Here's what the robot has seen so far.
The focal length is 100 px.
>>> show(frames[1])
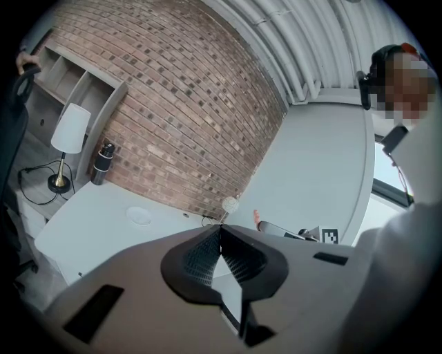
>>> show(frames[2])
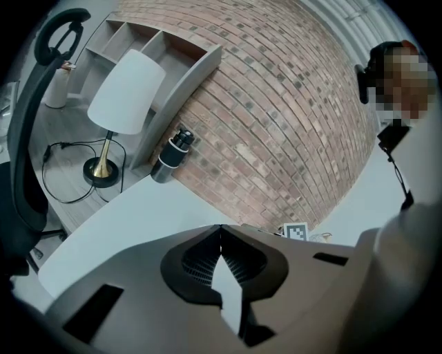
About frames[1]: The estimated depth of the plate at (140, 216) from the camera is forty-nine centimetres.
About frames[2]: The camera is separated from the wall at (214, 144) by forty-eight centimetres.
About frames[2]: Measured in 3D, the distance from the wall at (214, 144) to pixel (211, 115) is thirteen centimetres.
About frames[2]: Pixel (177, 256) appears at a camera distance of five centimetres.
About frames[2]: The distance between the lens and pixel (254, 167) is fifty-two centimetres.
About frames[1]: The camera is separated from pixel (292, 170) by one hundred one centimetres.
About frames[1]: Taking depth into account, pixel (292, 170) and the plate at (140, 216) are one hundred thirty-nine centimetres apart.
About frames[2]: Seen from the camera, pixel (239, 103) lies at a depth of forty-one centimetres.
